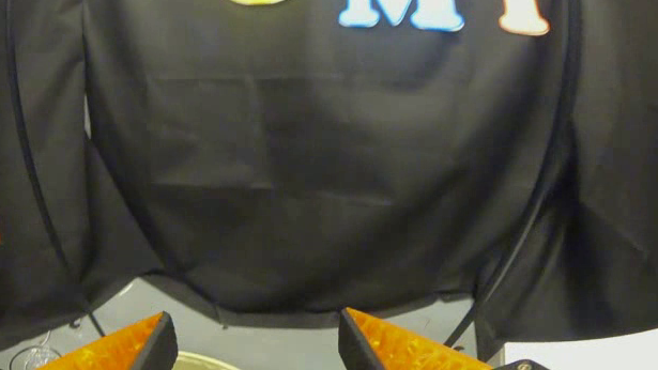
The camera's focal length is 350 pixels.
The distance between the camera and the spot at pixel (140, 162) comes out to 40.2 in.
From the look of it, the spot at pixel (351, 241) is 43.8 in from the camera.
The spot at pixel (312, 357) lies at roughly 42.0 in from the camera.
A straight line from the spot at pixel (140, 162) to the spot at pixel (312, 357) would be 38.5 in long.
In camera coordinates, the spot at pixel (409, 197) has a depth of 40.5 in.
